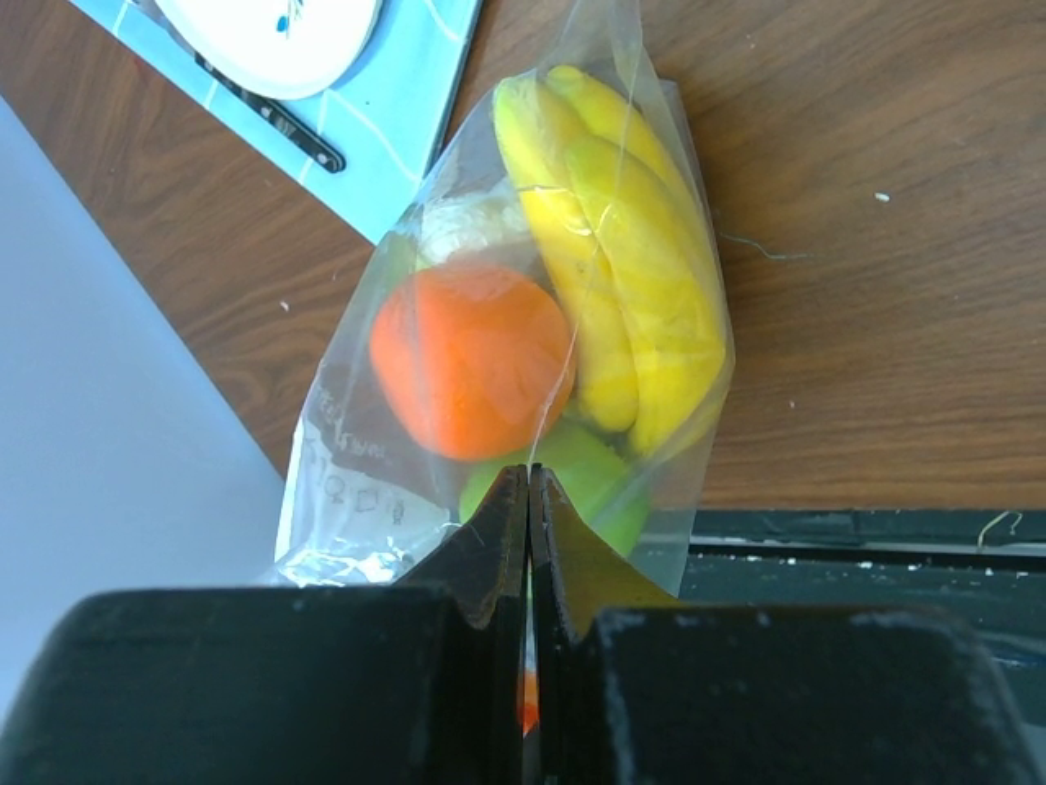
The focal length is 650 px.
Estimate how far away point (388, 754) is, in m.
0.03
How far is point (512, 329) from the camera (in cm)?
23.1
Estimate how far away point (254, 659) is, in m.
0.03
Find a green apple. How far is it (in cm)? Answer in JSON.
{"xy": [590, 470], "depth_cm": 24.7}
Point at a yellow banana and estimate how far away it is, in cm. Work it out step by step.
Location: (535, 123)
Edges: (523, 76), (631, 424)
Apparent span = √((631 - 523)² + (424 - 76)²) = 364 px
Real span ≈ 14.1 cm
Depth = focal length · real span / apparent span = 650 · 14.1 / 364 = 25.2 cm
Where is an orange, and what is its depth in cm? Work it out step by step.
Location: (469, 339)
Edges: (438, 265), (512, 450)
Apparent span = √((512 - 438)² + (450 - 265)²) = 199 px
Real span ≈ 7.3 cm
Depth = focal length · real span / apparent span = 650 · 7.3 / 199 = 23.8 cm
